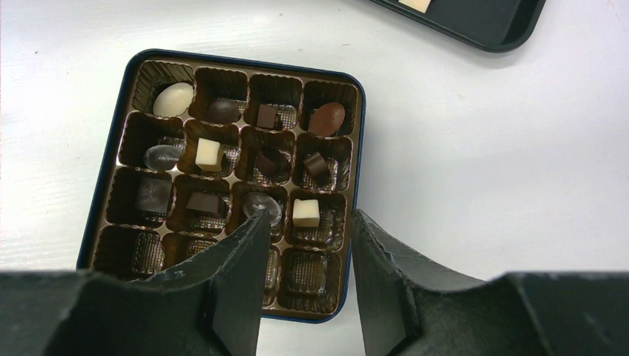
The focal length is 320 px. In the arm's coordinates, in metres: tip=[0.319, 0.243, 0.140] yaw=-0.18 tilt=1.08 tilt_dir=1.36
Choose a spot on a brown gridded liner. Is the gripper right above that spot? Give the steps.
Brown gridded liner: at (145, 240)
Going straight down, the gripper lands at: (303, 226)
Gap right in the image ≈ -0.132 m
Gap up in the image ≈ -0.011 m
Image right, in the arm's axes = (cos(yaw), sin(yaw)) = (cos(-0.18), sin(-0.18)) = (0.984, -0.179)
Image up, in the arm's axes = (-sin(yaw), cos(yaw)) = (0.179, 0.984)
Move = gap right * image right + gap up * image up = -0.132 * (0.984, -0.179) + (-0.011) * (0.179, 0.984) = (-0.132, 0.013) m
New position = tip + move = (0.319, 0.243) + (-0.132, 0.013) = (0.187, 0.256) m
Length of the move = sqrt((-0.132)^2 + 0.013^2) = 0.133 m
Lined up (within 0.02 m)? 0.133 >= 0.02, so no
